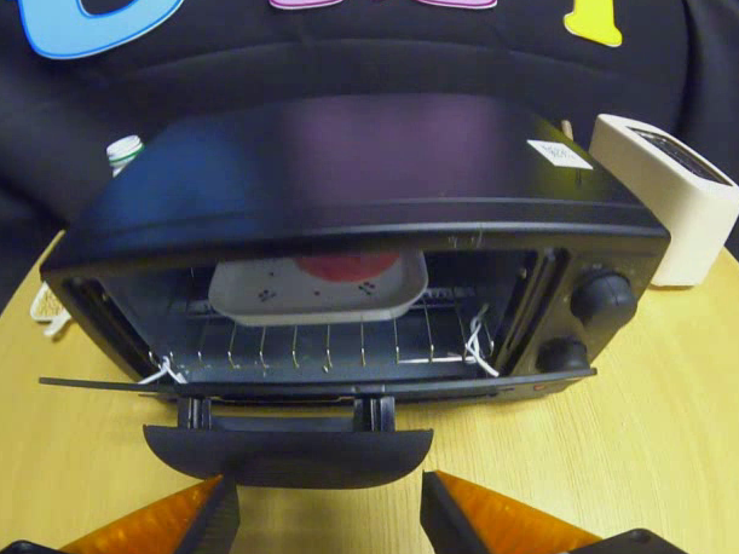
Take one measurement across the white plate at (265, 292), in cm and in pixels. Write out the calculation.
Real size ≈ 15.1 cm
Opposite edges: (209, 295), (428, 284)
Apparent size = √((428 − 209)² + (295 − 284)²) = 219 px
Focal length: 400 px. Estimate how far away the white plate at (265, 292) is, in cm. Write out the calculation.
Depth = focal length × real size ÷ apparent size = 400 × 15.1 ÷ 219 = 27.6 cm
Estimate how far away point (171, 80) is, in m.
0.502
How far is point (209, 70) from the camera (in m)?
0.502
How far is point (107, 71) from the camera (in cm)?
45.7
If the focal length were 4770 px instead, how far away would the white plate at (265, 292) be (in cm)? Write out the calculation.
Depth = focal length × real size ÷ apparent size = 4770 × 15.1 ÷ 219 = 328.9 cm
